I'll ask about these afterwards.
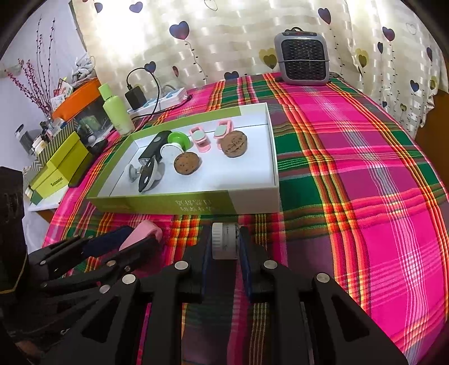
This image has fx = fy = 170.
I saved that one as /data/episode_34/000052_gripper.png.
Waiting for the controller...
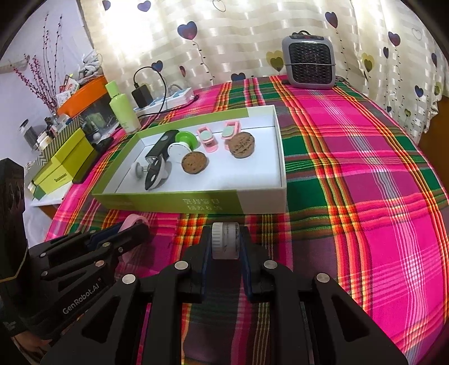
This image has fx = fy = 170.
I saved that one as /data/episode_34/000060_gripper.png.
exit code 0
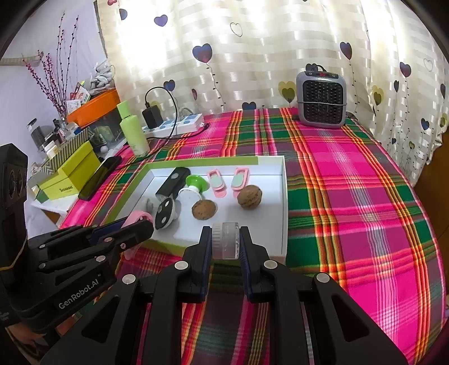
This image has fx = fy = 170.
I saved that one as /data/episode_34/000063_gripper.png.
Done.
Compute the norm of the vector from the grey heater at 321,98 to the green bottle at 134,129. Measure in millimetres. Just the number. 435
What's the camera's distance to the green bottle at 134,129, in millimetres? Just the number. 361
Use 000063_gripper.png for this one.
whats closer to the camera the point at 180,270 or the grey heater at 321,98 point at 180,270
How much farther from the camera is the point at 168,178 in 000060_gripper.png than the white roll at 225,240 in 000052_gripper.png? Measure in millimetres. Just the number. 108
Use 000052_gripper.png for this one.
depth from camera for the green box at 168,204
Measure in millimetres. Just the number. 154
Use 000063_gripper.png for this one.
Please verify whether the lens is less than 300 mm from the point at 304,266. Yes
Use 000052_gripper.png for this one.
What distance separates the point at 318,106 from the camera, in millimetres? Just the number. 238
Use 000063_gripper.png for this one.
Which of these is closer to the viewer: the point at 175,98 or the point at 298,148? point at 298,148
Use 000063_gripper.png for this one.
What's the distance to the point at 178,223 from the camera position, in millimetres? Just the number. 224
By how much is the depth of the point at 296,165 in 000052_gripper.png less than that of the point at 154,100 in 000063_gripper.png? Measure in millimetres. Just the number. 384
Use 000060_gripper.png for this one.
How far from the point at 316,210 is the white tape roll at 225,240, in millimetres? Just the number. 86
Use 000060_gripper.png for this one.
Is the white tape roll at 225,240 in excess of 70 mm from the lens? Yes
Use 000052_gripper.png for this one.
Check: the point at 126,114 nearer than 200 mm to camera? No
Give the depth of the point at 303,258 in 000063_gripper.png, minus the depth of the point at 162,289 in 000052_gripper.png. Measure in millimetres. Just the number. 94
